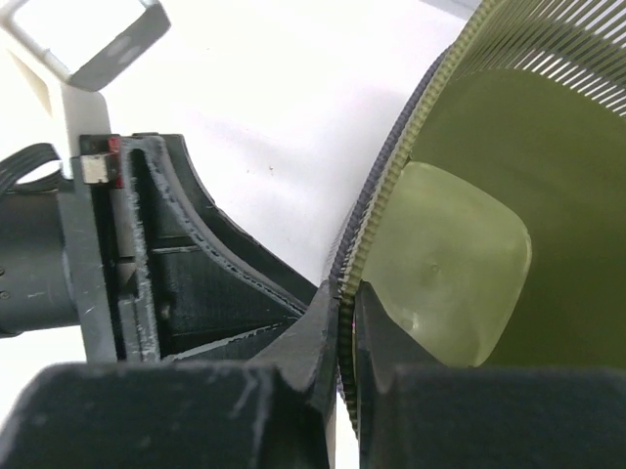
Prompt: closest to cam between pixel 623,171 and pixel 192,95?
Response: pixel 623,171

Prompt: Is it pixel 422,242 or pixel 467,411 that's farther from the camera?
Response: pixel 422,242

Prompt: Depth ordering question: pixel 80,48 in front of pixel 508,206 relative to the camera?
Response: yes

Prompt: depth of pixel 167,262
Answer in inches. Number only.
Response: 6.1

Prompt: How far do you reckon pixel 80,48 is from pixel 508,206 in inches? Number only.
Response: 9.6

